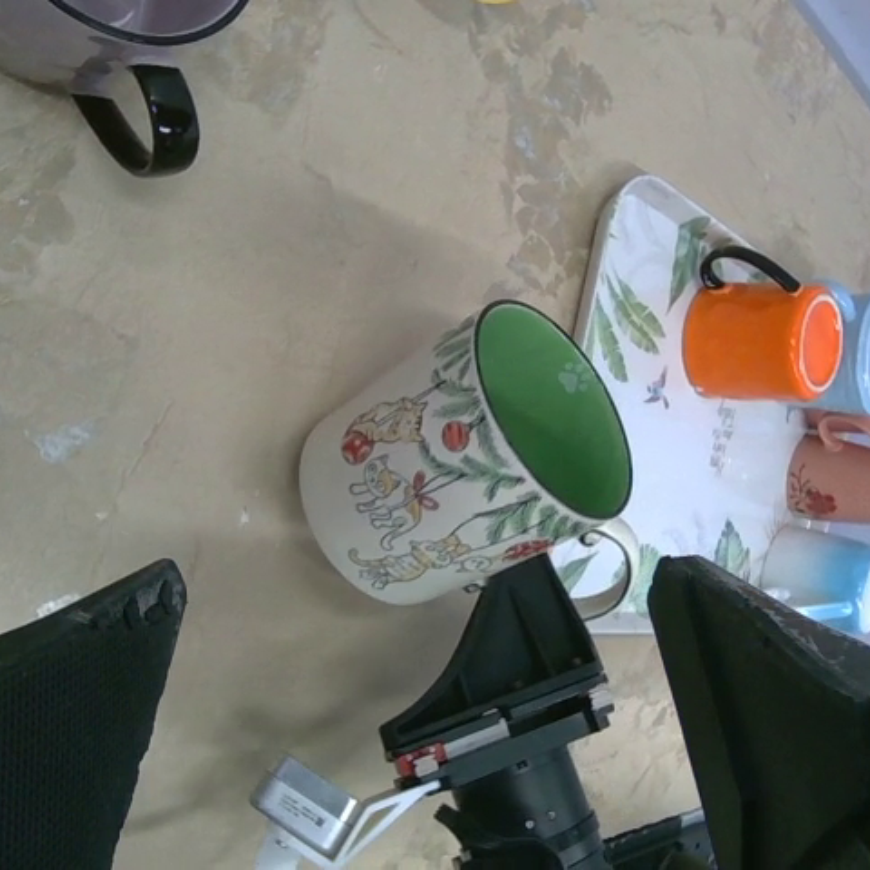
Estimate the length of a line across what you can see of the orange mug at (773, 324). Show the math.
Real size ~ 10.9 cm
Endpoints: (686, 317), (842, 331)
Size in pixels = sqrt((842 - 686)**2 + (331 - 317)**2) = 157 px
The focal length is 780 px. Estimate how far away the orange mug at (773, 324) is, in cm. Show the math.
Depth = focal length * real size / size in pixels = 780 * 10.9 / 157 = 54.2 cm
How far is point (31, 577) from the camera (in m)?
0.300
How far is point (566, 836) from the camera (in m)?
0.327
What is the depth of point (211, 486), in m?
0.347
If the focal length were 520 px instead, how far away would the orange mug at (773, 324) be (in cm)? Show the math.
Depth = focal length * real size / size in pixels = 520 * 10.9 / 157 = 36.1 cm
